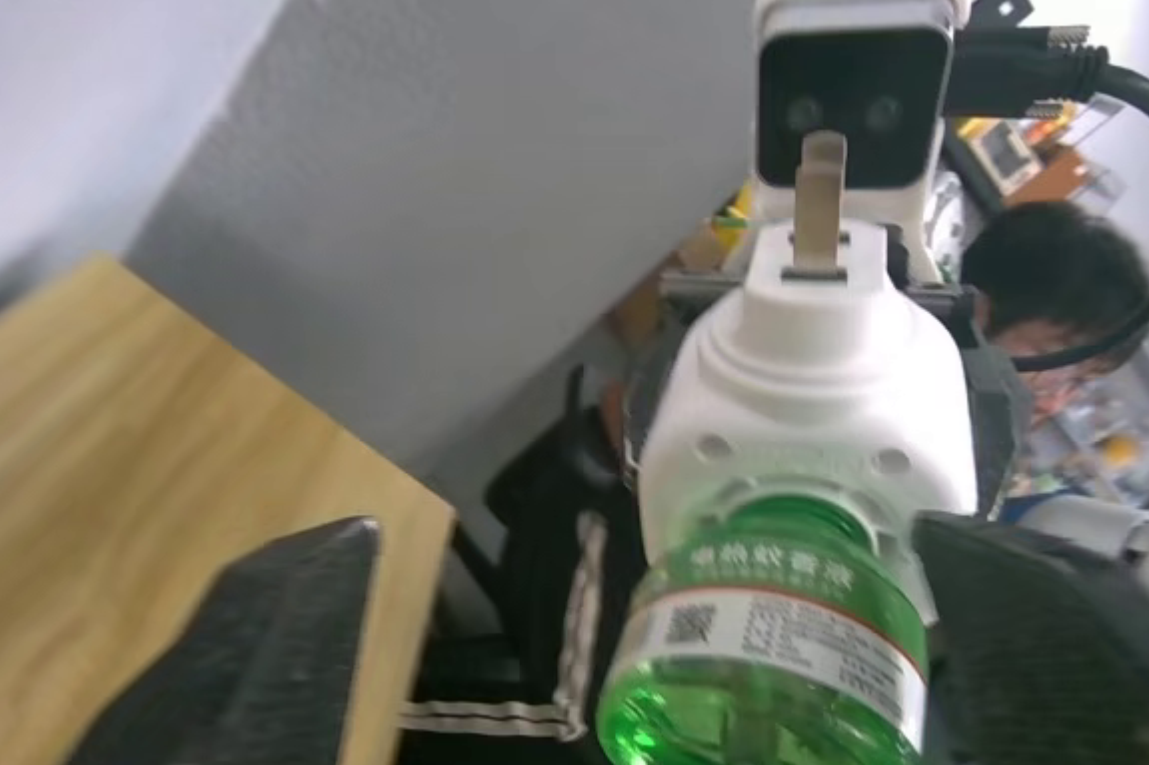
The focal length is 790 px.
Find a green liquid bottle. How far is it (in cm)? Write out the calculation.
Pixel: (764, 702)
Edge pixels: (617, 662), (924, 678)
Size in the image = √((924 − 617)² + (678 − 662)²) = 307 px
Actual size ≈ 3.9 cm
Depth = focal length × actual size ÷ size in the image = 790 × 3.9 ÷ 307 = 10.0 cm
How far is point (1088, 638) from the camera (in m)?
0.072
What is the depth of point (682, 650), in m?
0.100
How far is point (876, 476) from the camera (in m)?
0.120
